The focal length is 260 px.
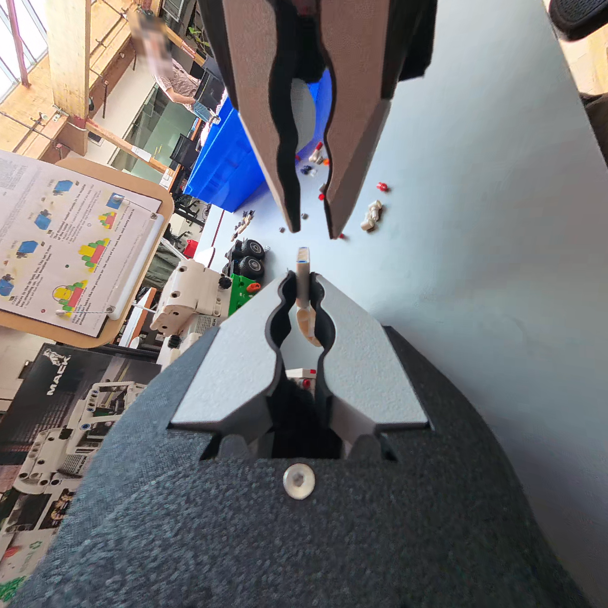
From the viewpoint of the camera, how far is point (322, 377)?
75 mm

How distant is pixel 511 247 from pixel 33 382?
54.1 centimetres

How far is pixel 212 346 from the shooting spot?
0.087 metres

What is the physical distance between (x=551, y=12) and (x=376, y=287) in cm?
27.5

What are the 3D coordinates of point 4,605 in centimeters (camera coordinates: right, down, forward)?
(-33.5, 33.8, 28.6)

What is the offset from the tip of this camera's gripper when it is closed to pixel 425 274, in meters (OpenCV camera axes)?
(0.074, -0.004, 0.003)

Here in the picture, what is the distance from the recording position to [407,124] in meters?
0.217

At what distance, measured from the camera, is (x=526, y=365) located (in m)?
0.105

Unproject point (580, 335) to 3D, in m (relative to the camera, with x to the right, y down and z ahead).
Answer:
(0.105, 0.012, 0.097)

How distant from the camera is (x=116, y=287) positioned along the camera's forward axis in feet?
1.531

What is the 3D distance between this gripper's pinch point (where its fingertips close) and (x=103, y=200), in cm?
55.2

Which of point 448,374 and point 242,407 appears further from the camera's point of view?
point 448,374

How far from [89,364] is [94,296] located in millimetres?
136

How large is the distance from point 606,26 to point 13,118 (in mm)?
8142

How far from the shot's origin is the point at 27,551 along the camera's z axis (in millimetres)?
306

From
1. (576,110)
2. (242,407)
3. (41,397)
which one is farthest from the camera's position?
(41,397)

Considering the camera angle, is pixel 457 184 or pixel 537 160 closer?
pixel 537 160

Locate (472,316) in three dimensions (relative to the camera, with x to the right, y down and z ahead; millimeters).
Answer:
(84, 6, 127)

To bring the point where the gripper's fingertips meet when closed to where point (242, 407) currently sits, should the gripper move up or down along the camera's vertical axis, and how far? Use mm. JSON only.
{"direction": "down", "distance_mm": 41}

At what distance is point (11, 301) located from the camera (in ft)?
1.455

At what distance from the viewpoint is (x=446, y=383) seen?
7.4 centimetres

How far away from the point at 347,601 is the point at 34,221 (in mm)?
695

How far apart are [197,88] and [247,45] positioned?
14.280 ft

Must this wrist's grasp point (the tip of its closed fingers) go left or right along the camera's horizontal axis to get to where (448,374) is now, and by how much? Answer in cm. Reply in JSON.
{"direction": "right", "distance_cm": 7.2}

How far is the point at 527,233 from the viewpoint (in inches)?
4.79

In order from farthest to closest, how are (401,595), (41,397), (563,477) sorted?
(41,397), (563,477), (401,595)
